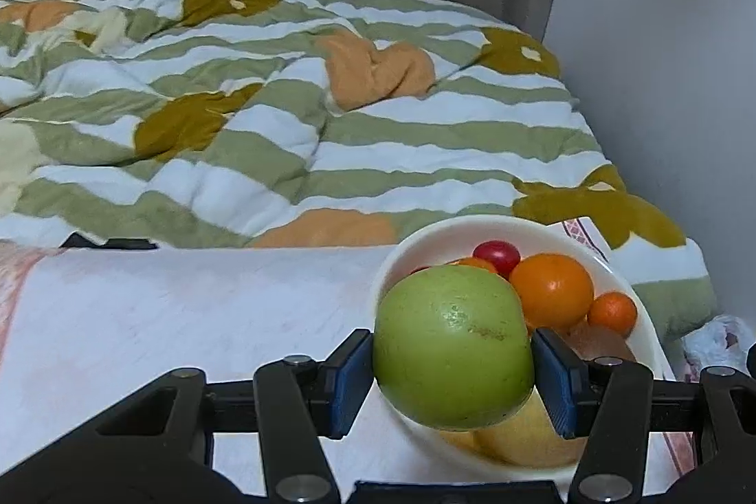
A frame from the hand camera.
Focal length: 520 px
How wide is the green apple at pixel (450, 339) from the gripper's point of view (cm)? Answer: Around 4.4 cm across.
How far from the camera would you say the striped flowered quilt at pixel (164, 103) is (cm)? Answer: It's 69.9 cm away.
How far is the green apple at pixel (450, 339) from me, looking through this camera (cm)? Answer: Estimated at 13.2 cm.
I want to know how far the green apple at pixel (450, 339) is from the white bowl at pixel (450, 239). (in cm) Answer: Approximately 23.8 cm.
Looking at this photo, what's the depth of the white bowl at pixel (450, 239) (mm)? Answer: The depth is 370 mm.
